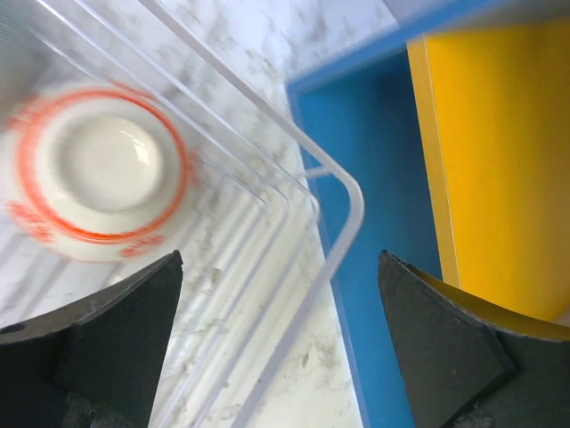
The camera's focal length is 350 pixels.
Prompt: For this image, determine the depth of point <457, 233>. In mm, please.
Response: The camera is 206 millimeters from point <457, 233>.

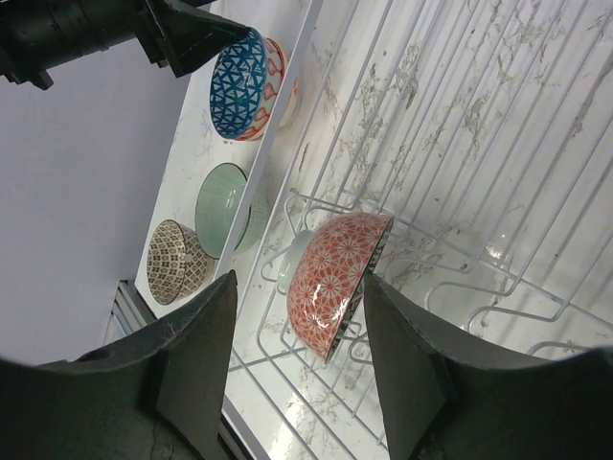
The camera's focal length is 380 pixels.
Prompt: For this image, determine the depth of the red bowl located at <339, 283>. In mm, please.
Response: The camera is 222 millimeters from the red bowl located at <339, 283>.

